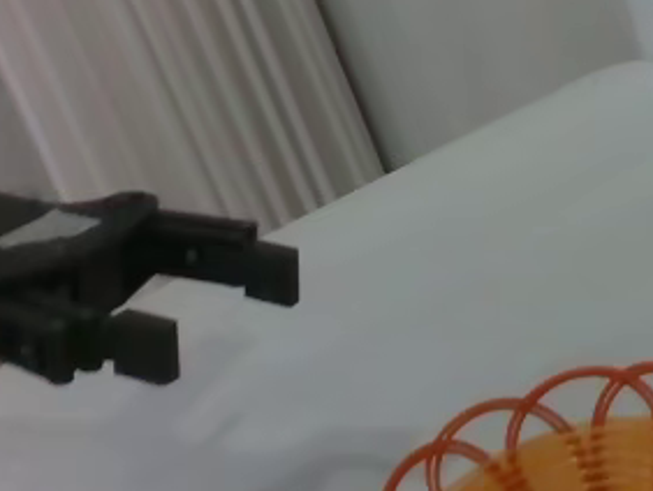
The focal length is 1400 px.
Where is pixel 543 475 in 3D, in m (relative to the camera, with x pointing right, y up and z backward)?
(0.068, -0.073, -0.442)

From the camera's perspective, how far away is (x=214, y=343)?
2.318 ft

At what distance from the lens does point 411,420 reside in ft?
1.817

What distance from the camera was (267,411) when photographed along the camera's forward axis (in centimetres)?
61.3

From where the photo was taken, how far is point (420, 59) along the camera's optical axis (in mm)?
1762

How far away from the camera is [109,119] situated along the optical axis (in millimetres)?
2124

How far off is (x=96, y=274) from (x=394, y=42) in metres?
1.411

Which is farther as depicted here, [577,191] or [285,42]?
[285,42]

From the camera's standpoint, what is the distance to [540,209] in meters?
0.707

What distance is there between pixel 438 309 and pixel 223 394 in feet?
0.346

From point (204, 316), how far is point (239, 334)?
0.048 m

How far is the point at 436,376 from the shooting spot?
0.582m

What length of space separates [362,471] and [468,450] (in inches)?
3.76

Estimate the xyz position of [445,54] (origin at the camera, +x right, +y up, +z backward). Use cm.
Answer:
(14.2, 22.8, -165.9)

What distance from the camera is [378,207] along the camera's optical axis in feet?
2.638

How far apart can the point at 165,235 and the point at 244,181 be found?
1713mm

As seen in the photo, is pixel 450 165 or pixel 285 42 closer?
pixel 450 165

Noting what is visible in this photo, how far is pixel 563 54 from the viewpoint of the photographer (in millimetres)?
1344

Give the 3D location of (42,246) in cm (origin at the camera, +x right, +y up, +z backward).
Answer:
(-8.9, 0.0, -44.9)

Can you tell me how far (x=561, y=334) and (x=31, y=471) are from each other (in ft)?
0.820
